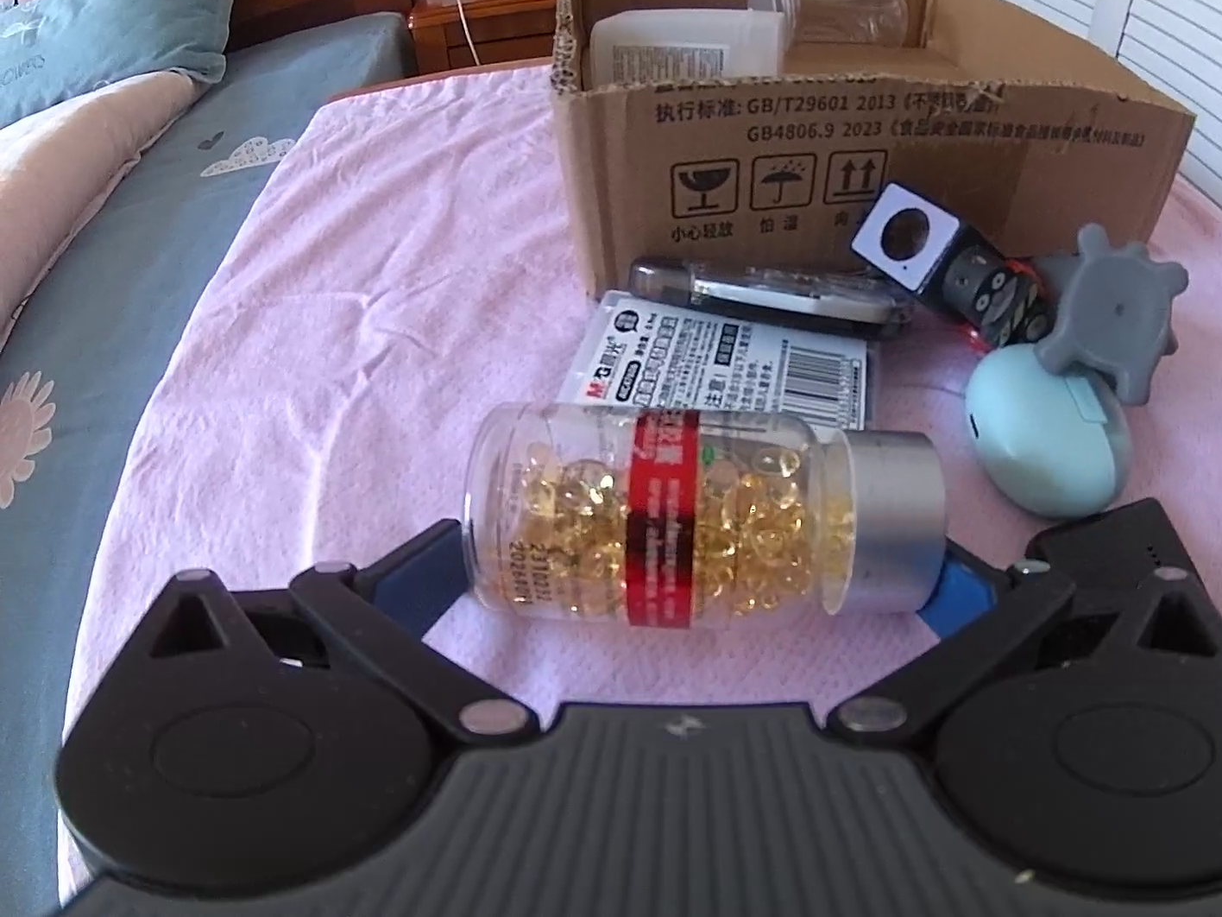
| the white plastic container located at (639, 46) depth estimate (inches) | 10 |
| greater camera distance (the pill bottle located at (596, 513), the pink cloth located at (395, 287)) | pink cloth |
